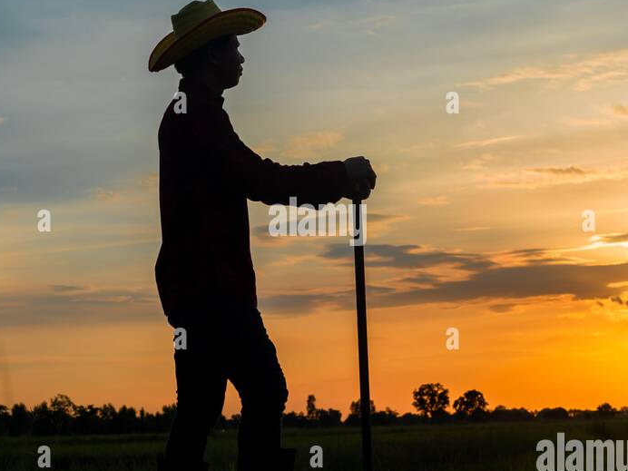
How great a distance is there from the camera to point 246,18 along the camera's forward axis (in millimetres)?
7412

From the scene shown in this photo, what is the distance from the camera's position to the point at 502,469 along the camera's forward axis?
1982 centimetres

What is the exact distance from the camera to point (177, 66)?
7488mm

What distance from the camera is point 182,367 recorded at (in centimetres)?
713

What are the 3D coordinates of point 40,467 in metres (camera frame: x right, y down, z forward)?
(-3.20, 2.72, 13.71)

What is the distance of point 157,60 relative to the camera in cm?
751

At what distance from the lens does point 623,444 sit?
1445 cm

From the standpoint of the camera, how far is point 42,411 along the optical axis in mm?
29563

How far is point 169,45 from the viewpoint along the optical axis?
7.37m

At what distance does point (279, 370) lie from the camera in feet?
23.6

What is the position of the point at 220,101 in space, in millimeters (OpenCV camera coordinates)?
(-587, -847, 7446)
